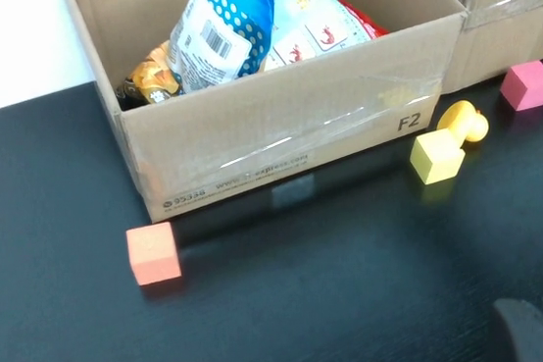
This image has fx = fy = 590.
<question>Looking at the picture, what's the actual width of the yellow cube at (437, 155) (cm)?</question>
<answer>Close to 5.0 cm.</answer>
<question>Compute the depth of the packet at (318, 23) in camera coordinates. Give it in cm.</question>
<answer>Maybe 56.9 cm.</answer>
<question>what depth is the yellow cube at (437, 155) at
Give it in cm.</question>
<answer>It's about 59.1 cm away.</answer>
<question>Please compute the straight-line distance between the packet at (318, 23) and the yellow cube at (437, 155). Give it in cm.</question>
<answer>I get 17.5 cm.</answer>
